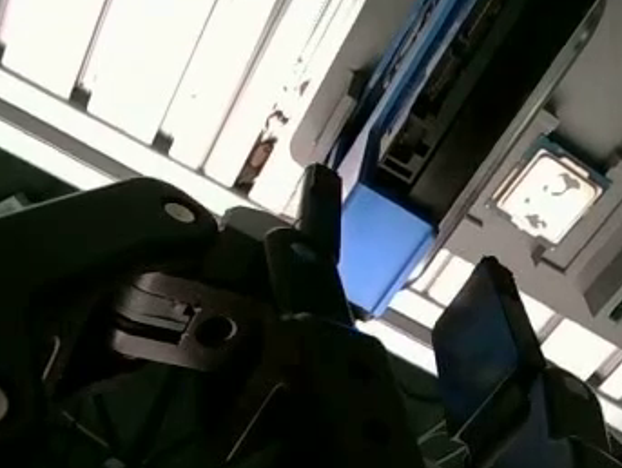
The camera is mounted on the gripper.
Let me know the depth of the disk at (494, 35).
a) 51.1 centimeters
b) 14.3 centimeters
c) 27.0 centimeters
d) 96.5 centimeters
b) 14.3 centimeters
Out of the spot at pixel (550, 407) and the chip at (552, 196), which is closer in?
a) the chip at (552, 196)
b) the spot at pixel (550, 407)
b) the spot at pixel (550, 407)
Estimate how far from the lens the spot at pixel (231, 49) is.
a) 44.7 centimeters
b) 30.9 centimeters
b) 30.9 centimeters
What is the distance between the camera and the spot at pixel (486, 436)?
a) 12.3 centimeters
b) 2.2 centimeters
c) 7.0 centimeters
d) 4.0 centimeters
a) 12.3 centimeters
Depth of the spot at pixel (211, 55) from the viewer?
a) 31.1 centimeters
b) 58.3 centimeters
a) 31.1 centimeters
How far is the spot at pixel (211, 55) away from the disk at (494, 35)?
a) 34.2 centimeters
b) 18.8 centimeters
b) 18.8 centimeters
